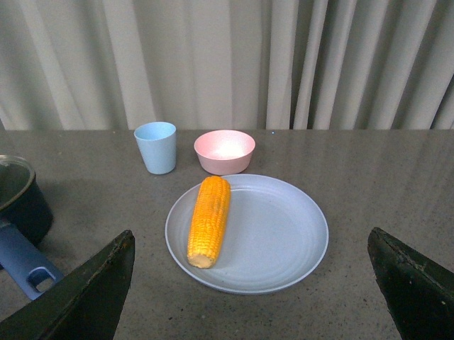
[request] What width must the gripper clear to close on the corn? (in cm)
[reply] 4.5cm.
